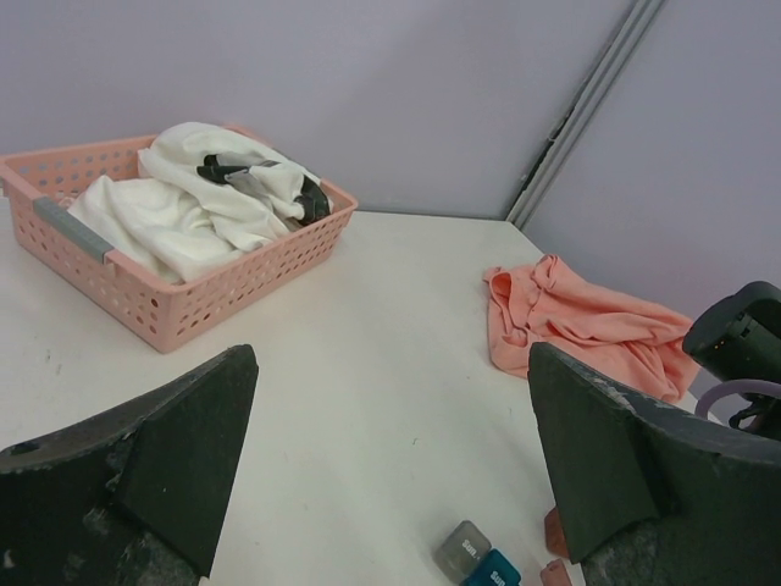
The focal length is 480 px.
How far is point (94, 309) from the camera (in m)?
0.41
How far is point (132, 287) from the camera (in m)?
0.37
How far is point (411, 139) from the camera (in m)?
0.76
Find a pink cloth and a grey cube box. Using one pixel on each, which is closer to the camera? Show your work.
Pink cloth: pixel (627, 336), depth ≈ 66.0 cm
Grey cube box: pixel (459, 556), depth ≈ 34.4 cm
Depths: 34.4 < 66.0
Closer to the camera: grey cube box
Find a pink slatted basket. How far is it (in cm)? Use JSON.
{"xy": [166, 314], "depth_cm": 37.3}
